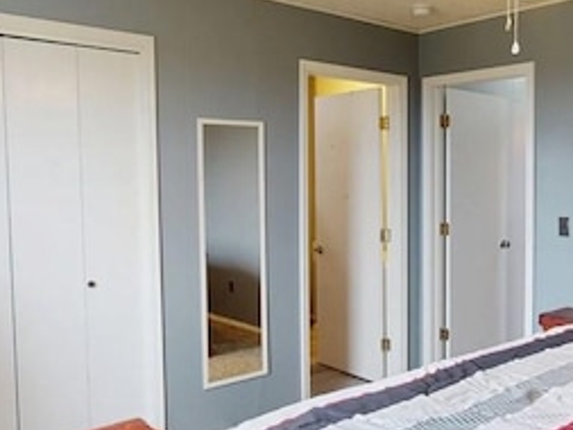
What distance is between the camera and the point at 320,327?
182 inches

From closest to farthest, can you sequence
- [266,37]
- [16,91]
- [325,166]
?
[16,91] < [266,37] < [325,166]

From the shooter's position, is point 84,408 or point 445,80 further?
point 445,80

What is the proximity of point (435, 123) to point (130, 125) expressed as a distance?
1907 mm

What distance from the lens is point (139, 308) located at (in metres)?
3.19

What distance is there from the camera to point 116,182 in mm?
3097

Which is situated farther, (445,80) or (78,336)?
(445,80)

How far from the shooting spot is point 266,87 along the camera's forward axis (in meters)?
3.54

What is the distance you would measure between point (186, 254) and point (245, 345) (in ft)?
2.03

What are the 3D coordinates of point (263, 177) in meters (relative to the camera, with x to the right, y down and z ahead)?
(-0.10, -0.19, 3.55)

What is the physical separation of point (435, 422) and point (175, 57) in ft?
7.56

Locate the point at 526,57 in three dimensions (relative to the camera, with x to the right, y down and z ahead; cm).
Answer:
(132, -86, 351)

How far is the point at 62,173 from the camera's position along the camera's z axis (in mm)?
2959

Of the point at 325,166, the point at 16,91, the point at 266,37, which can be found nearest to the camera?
the point at 16,91

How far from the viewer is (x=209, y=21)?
10.9ft

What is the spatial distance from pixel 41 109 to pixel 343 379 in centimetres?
249

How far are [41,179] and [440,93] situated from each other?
2.37m

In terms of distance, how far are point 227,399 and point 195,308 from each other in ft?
1.71

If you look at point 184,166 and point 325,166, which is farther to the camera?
point 325,166

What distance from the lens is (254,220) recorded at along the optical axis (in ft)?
11.6

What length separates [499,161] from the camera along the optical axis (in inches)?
174

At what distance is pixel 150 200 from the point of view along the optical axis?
3146 mm

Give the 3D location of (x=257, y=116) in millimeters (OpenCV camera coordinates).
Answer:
(-132, -506, 3509)
